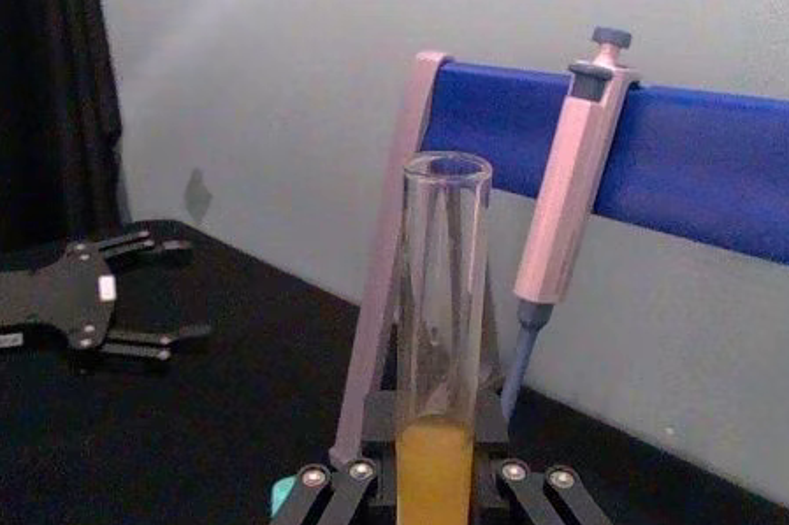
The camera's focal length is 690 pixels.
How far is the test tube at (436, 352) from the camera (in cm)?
12.8
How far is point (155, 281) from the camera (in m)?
0.74
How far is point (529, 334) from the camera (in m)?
0.35
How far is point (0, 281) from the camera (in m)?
0.40
